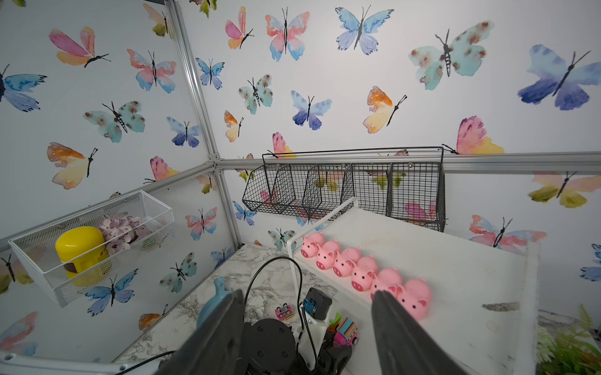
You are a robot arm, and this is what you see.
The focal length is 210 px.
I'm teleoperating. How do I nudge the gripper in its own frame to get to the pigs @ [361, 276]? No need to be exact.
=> 8 cm to the right, then 13 cm down, then 13 cm forward
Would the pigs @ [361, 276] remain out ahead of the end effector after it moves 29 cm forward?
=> no
